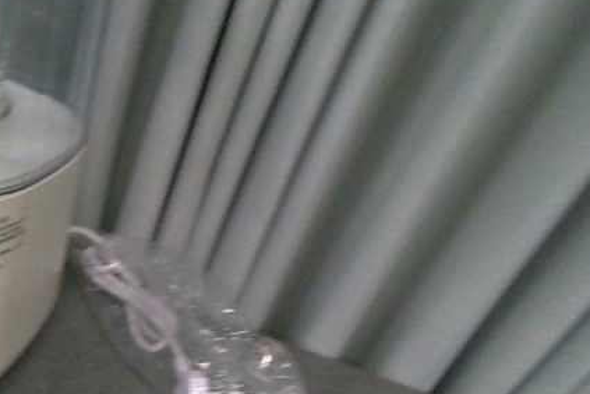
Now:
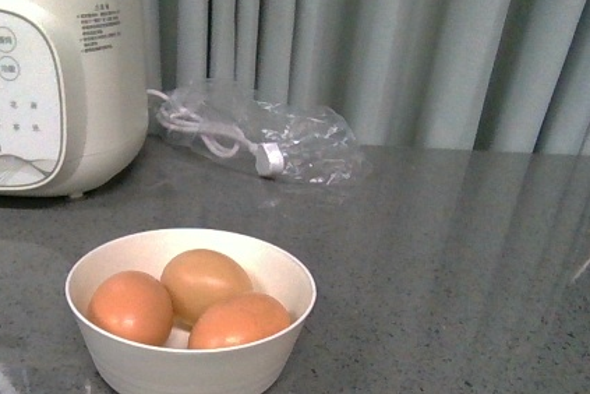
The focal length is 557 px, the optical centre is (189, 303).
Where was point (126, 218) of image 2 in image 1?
out of view
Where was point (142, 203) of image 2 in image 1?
out of view
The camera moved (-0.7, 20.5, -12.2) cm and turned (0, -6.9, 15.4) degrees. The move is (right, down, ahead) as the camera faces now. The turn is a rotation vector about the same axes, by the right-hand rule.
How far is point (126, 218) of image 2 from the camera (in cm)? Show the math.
Same point in image 1: out of view, so can't triangulate
Depth: about 46.1 cm
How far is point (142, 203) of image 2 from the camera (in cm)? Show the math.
Same point in image 1: out of view, so can't triangulate
Depth: about 49.0 cm
